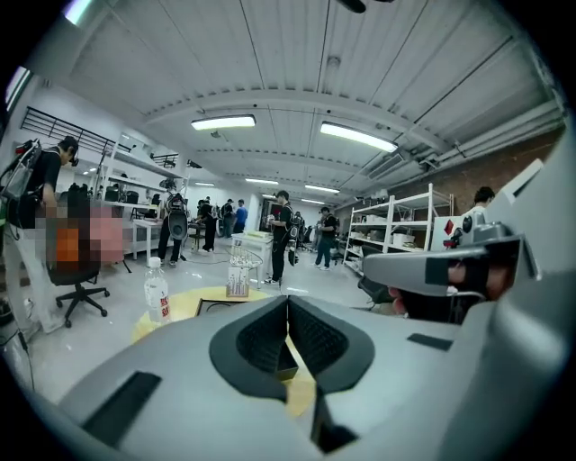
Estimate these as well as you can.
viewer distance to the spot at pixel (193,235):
3.3 m.
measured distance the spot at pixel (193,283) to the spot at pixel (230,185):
3.9 m.
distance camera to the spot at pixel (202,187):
4.6 m.
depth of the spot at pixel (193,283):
1.7 m.
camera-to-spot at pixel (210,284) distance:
1.8 m.
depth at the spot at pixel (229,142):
2.7 m.
